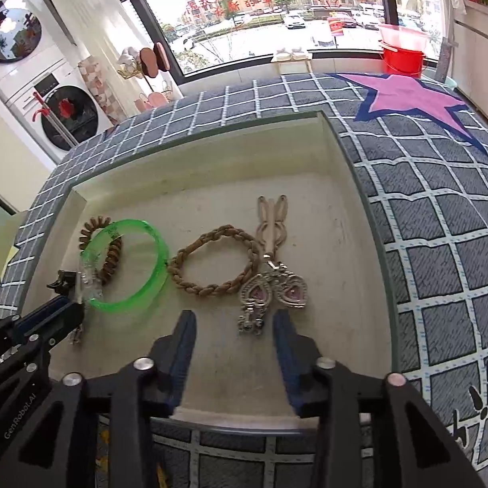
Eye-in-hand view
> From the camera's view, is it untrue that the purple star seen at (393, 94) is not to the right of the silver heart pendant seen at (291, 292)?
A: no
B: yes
B: yes
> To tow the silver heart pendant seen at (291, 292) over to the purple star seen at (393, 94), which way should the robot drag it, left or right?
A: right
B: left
A: right
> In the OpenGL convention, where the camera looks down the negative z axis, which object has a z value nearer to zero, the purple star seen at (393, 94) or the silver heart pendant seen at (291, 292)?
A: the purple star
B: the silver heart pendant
B: the silver heart pendant
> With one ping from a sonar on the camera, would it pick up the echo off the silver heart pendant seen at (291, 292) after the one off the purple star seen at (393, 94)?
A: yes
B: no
B: no
